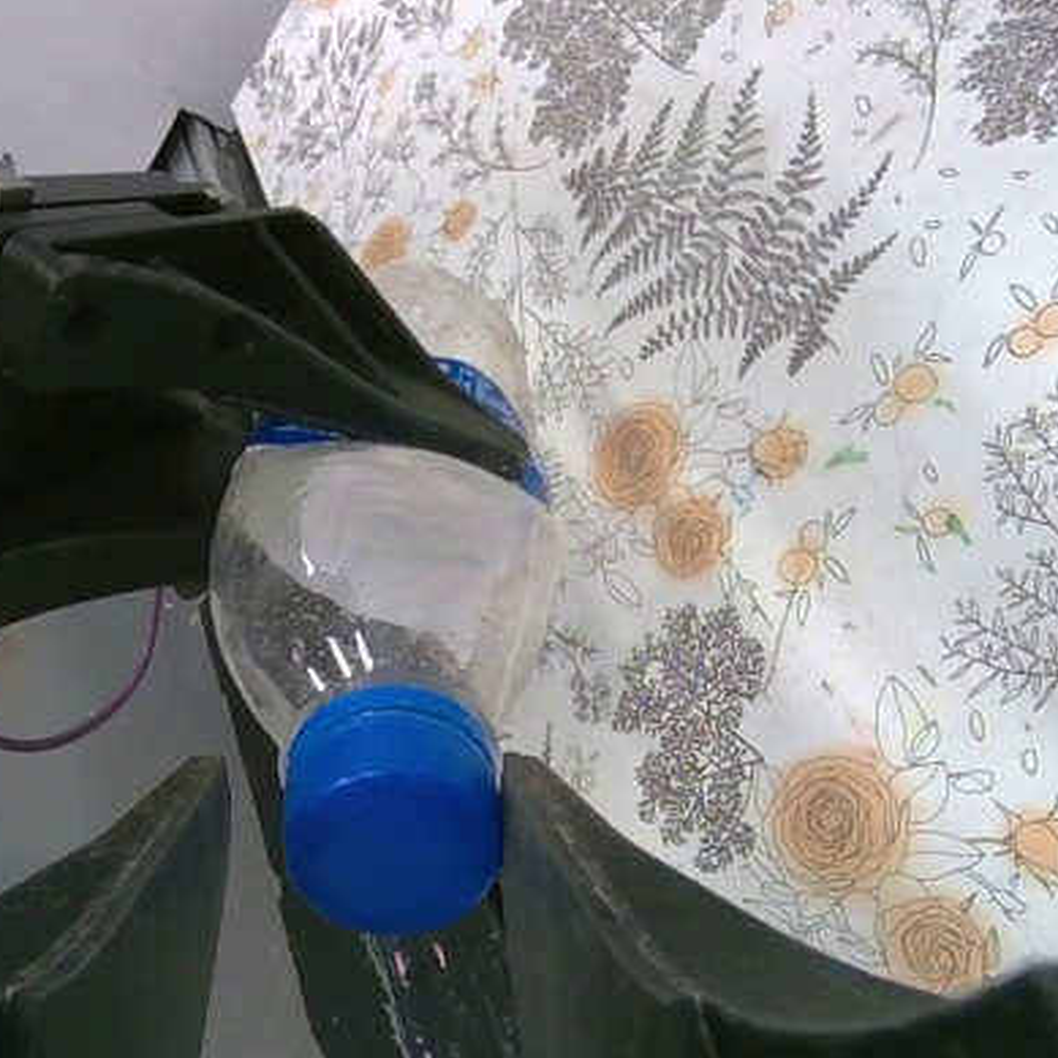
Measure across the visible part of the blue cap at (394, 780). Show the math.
True span ≈ 3.4 cm
Endpoints: (394, 686), (394, 934)
Span in the image = 934 − 686 = 248 px
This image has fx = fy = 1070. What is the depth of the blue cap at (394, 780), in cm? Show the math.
Distance = focal length × true span ÷ span in the image = 1070 × 3.4 ÷ 248 = 14.7 cm
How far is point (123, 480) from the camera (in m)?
0.233
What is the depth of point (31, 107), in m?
0.722
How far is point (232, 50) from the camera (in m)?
0.730
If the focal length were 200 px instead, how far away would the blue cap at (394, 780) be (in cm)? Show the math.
Distance = focal length × true span ÷ span in the image = 200 × 3.4 ÷ 248 = 2.7 cm
